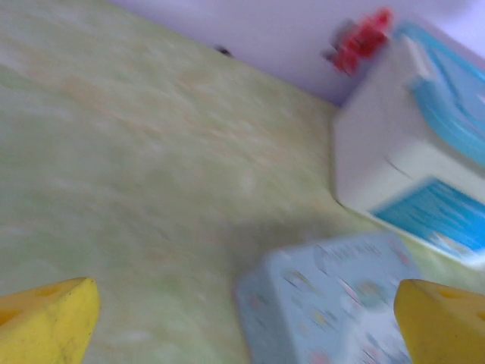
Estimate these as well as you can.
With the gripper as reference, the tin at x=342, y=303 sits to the right.
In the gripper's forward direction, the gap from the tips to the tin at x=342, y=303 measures 9cm.
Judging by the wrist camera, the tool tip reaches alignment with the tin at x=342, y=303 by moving down.
